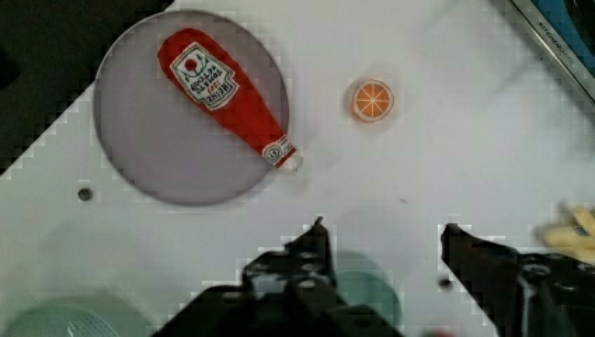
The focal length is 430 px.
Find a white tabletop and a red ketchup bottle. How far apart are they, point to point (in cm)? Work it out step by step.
White tabletop: at (434, 162), depth ≈ 57.5 cm
Red ketchup bottle: at (223, 93), depth ≈ 52.1 cm
Gap in the image plane ≈ 28.2 cm
Depth gap = 57.5 - 52.1 = 5.4 cm
Straight-line distance = √(gap in the image plane² + depth gap²) = √(28.2² + 5.4²) = 28.7 cm
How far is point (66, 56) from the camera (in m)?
1.126
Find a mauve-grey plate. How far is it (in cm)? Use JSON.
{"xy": [148, 162], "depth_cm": 54.6}
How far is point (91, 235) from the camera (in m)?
0.558
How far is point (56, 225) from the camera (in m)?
0.556
